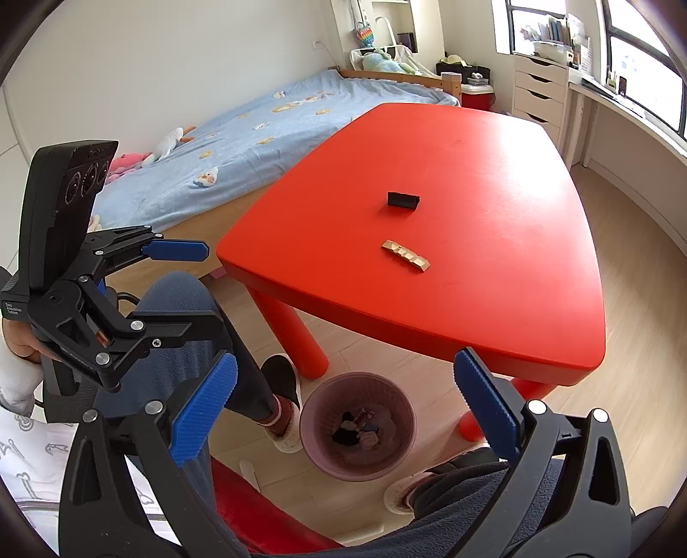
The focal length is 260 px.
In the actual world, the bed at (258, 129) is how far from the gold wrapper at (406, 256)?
About 1047 mm.
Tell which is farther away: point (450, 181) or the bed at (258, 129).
The bed at (258, 129).
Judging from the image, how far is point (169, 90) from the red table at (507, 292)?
About 1965 mm.
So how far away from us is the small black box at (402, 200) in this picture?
About 334 mm.
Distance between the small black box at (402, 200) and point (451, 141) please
About 259 mm.
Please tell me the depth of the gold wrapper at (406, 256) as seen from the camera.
About 278 mm.
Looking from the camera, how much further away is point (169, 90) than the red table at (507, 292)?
About 861 mm.
